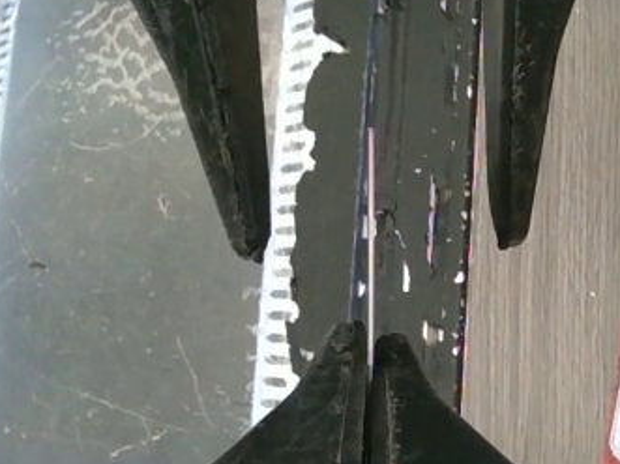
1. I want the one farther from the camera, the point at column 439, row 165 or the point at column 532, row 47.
The point at column 439, row 165.
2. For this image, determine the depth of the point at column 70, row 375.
548 mm.
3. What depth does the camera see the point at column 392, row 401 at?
105 mm.
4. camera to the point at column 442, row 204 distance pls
353 mm.
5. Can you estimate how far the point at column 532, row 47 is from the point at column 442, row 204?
222 mm.
